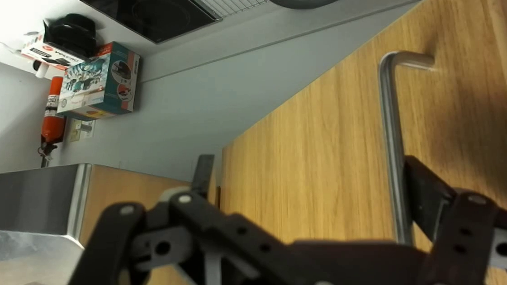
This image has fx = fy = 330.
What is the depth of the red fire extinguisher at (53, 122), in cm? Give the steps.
Physical size ≈ 38.8 cm
Endpoints: (48, 159), (61, 76)
Apparent size = sqrt((61 - 48)^2 + (159 - 76)^2) = 84 px
Depth = focal length * physical size / apparent size = 330 * 38.8 / 84 = 152.4 cm
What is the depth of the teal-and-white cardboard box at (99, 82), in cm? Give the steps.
Physical size ≈ 29.2 cm
Endpoints: (93, 119), (106, 44)
Apparent size = sqrt((106 - 93)^2 + (119 - 44)^2) = 76 px
Depth = focal length * physical size / apparent size = 330 * 29.2 / 76 = 126.8 cm
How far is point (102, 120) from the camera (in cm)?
140.5
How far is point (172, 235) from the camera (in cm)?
11.3
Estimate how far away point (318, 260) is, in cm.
8.9
